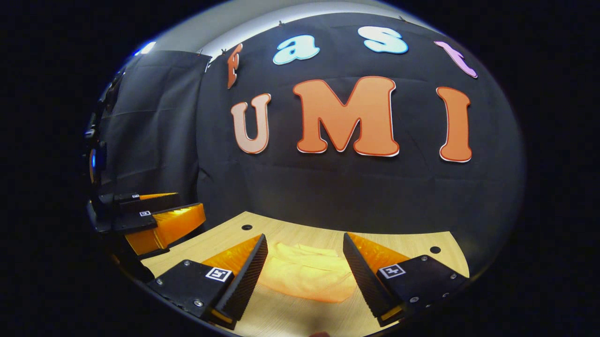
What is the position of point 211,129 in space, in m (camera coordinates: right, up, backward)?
(-0.495, 0.270, -0.696)

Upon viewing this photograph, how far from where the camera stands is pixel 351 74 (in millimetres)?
379

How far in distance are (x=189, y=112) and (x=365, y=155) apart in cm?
92.9

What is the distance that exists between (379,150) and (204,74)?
1081 millimetres

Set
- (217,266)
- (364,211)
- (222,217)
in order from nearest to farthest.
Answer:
(217,266) < (364,211) < (222,217)

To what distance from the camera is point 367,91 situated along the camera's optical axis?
37.6cm

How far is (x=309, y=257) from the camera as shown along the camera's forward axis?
1.402 ft

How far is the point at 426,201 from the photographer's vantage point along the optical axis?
15.69 inches

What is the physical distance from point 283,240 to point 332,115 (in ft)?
1.814

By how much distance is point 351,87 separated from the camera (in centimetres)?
39.7

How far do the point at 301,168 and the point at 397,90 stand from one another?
478 mm

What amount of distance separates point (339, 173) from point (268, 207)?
0.408 m

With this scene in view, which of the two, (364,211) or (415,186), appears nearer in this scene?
(415,186)

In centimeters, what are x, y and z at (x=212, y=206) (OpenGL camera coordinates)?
(-53.1, -22.6, -77.1)

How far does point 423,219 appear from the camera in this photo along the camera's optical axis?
16.56 inches

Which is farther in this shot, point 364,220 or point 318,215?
point 318,215

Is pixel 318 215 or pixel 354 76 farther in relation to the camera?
pixel 318 215

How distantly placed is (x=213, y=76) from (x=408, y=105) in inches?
38.10

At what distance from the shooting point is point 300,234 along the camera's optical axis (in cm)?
59.0

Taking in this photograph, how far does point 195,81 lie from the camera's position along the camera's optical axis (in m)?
0.593

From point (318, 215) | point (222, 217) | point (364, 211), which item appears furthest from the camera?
point (222, 217)

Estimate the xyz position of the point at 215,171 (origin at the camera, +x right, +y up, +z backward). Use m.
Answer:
(-0.472, 0.008, -0.744)

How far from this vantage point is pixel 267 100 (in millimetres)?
541
